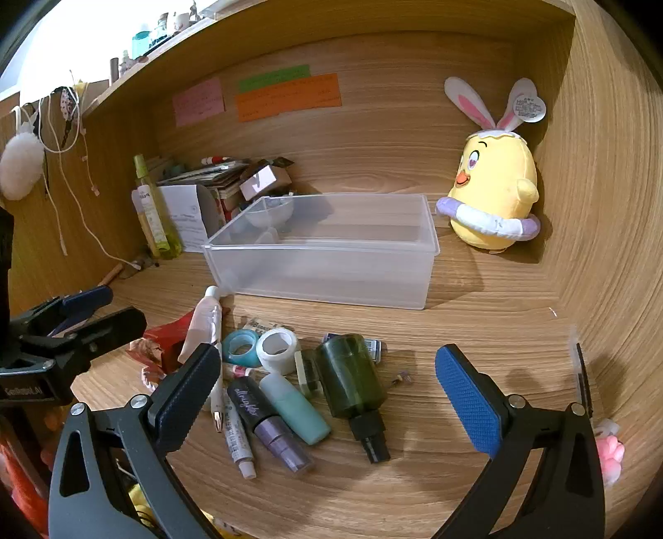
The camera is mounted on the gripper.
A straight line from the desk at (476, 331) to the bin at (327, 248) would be 172 millimeters long.
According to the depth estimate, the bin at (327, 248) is 241 millimeters from the camera.
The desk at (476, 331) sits 221 millimeters from the camera.
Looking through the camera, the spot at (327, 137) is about 418 millimeters away.
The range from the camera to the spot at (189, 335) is 222 millimeters.
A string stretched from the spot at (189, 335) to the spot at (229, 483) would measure 146 millimeters.
